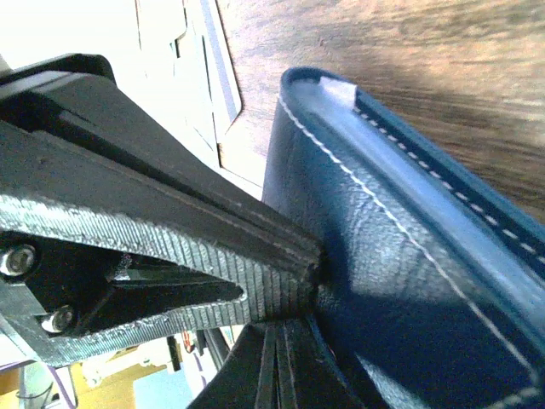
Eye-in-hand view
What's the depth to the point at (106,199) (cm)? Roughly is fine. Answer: Its depth is about 6 centimetres.
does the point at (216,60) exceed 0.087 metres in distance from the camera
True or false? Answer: True.
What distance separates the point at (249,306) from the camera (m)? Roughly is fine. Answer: I'd estimate 0.07 metres.
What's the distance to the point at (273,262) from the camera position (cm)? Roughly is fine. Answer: Depth: 7 centimetres.
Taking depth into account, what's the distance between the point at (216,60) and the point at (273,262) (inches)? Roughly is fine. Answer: Looks like 5 inches.
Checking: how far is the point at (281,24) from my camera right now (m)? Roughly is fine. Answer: The camera is 0.10 metres from the point at (281,24).
